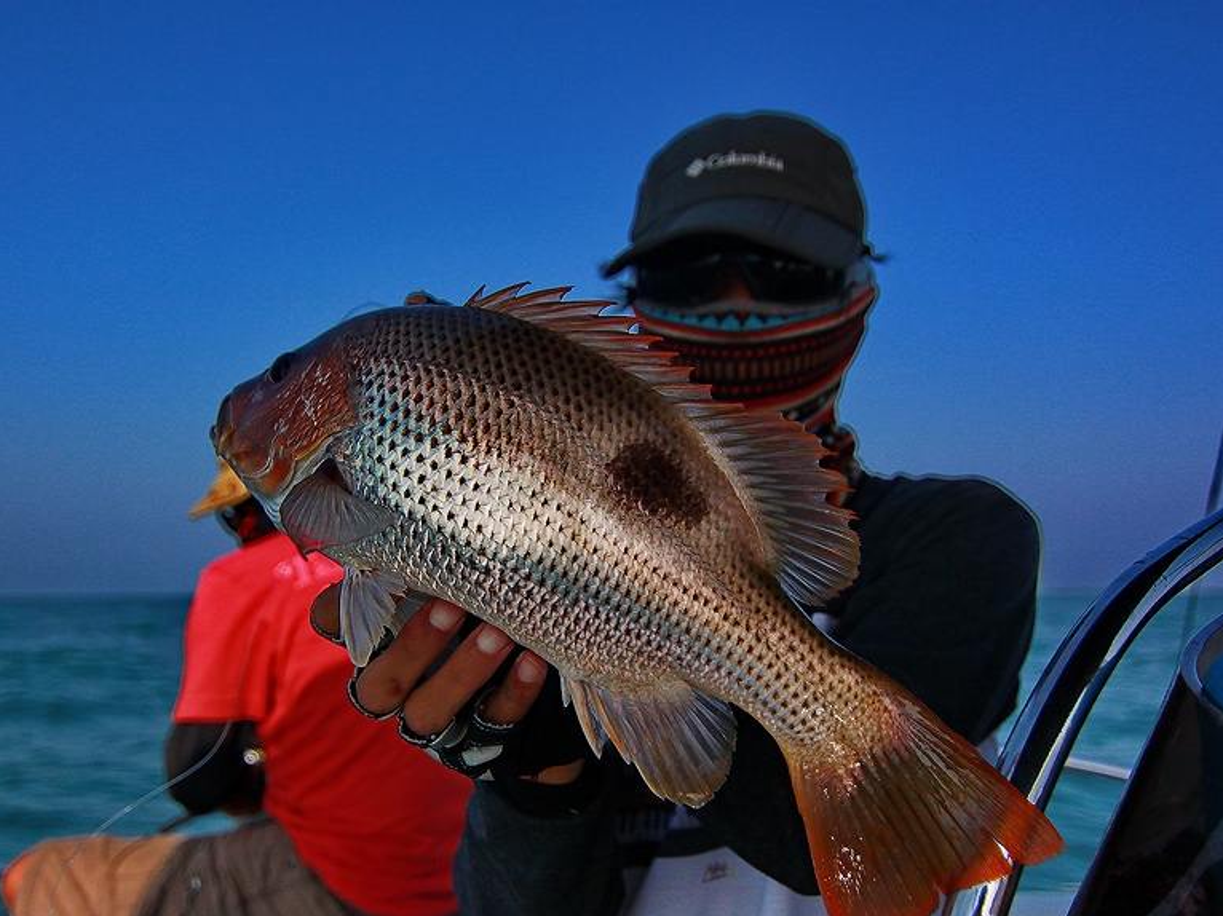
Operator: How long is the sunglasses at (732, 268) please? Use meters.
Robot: 0.159 m
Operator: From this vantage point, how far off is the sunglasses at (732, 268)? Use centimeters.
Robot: 99.5 cm
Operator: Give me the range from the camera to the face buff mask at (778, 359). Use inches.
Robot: 38.1 in
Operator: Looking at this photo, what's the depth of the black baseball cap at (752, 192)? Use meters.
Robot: 1.016 m
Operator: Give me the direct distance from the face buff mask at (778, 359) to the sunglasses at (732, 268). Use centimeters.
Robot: 8.3 cm
